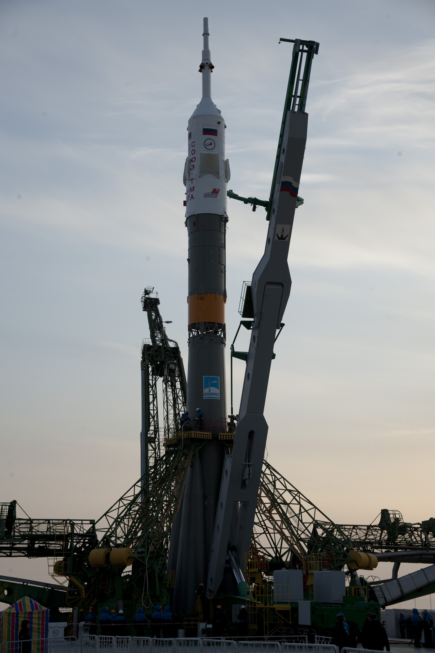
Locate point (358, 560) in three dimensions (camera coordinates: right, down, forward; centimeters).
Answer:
(623, 1036, 3231)

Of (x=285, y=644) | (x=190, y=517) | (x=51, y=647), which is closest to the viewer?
(x=285, y=644)

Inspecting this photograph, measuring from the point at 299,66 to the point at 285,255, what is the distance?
7.40 metres

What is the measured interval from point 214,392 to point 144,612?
11.0 meters

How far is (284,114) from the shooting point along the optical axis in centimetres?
2902

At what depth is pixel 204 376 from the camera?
36.7 m

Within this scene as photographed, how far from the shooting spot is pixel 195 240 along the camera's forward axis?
124 feet

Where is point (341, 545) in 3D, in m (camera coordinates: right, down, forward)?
(5.72, 10.10, 33.72)

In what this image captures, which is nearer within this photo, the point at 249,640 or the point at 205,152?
the point at 249,640

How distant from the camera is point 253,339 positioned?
30500 mm

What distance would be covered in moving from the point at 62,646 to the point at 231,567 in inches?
427

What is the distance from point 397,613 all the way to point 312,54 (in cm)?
2543

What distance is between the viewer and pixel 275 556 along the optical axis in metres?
34.9

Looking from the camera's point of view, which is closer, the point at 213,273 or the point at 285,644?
the point at 285,644

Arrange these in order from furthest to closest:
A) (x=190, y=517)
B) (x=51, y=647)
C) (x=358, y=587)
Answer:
(x=190, y=517), (x=358, y=587), (x=51, y=647)

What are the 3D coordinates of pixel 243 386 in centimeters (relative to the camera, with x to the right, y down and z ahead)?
(112, 252, 3094)

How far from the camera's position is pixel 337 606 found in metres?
26.2

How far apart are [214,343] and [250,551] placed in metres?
10.2

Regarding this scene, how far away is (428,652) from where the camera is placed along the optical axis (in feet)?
76.4

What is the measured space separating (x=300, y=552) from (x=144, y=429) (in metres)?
22.6

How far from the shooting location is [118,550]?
105ft

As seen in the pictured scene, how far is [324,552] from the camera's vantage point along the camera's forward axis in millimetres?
33594

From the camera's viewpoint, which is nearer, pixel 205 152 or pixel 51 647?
pixel 51 647
